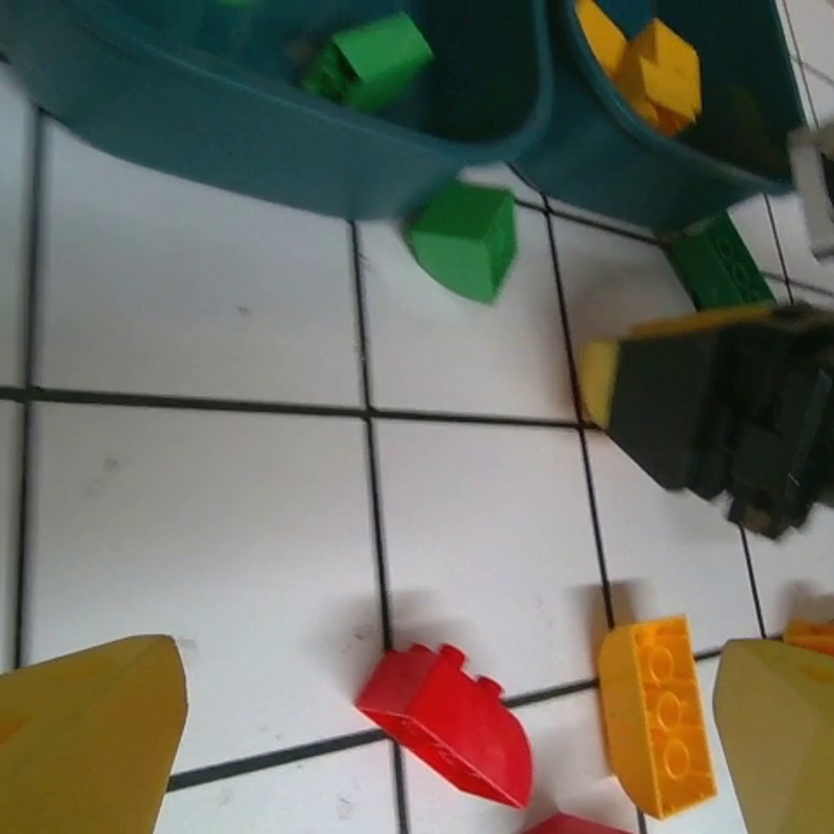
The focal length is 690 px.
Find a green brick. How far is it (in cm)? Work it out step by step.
Position in the image: (464, 235)
Edges: (443, 285), (486, 188)
Apparent size = √((486 − 443)² + (285 − 188)²) = 106 px
Real size ≈ 3.8 cm
Distance from the camera = focal length × real size ÷ apparent size = 690 × 3.8 ÷ 106 = 24.7 cm
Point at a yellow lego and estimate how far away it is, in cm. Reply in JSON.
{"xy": [657, 739], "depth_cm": 24.4}
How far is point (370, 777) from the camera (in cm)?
20.1
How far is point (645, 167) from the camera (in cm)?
28.1
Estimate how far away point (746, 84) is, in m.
0.349
